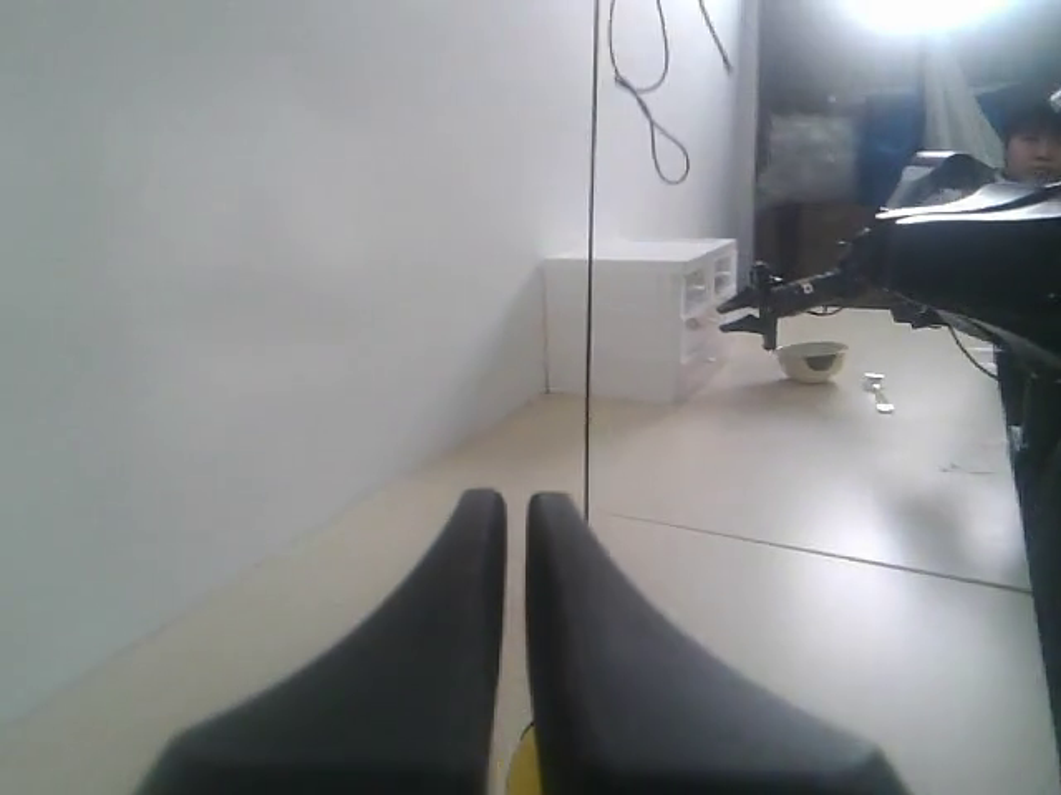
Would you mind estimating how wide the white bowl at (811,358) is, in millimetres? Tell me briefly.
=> The white bowl at (811,358) has a width of 74 millimetres.
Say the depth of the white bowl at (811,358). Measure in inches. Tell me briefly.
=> Relative to the camera, the white bowl at (811,358) sits at a depth of 55.0 inches.
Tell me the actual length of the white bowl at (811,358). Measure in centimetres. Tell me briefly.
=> The estimated length of the white bowl at (811,358) is 10.8 centimetres.
